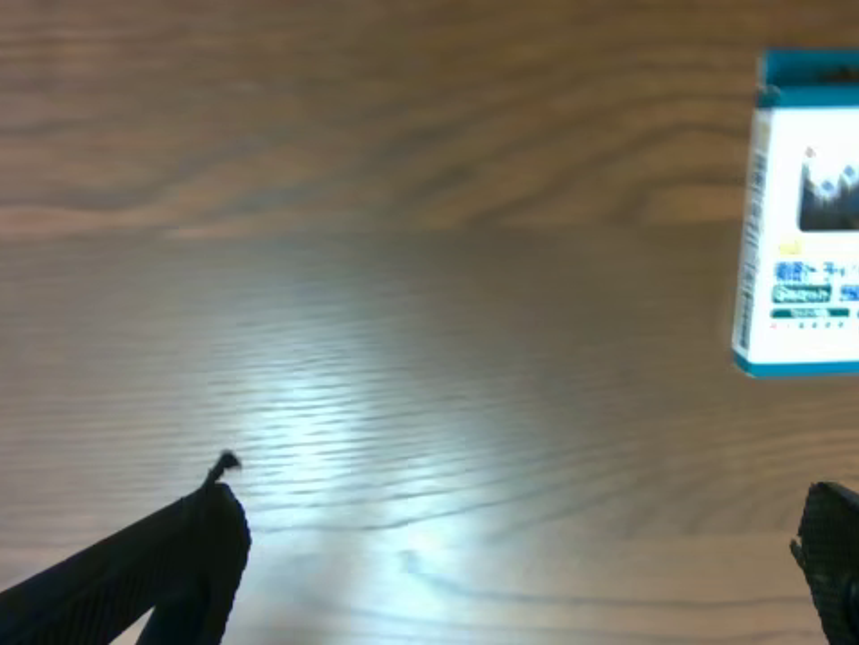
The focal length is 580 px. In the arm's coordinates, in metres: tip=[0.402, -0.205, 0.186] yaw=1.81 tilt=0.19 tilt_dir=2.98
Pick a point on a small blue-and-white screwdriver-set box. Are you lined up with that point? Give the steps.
Small blue-and-white screwdriver-set box: pixel (850, 117)
Going straight down, the gripper lands at: (490, 290)
Offset right in the image ≈ 0.153 m
Offset up in the image ≈ 0.080 m
Image right, in the arm's axes = (cos(yaw), sin(yaw)) = (cos(1.81), sin(1.81)) = (-0.237, 0.972)
Image up, in the arm's axes = (-sin(yaw), cos(yaw)) = (-0.972, -0.237)
Move = offset right * image right + offset up * image up = 0.153 * (-0.237, 0.972) + 0.080 * (-0.972, -0.237) = (-0.114, 0.130) m
Goal = tip + move = (0.402, -0.205) + (-0.114, 0.130) = (0.288, -0.075) m
Distance to move = sqrt((-0.114)^2 + 0.130^2) = 0.173 m
Lined up (within 0.02 m)? 0.173 >= 0.02, so no
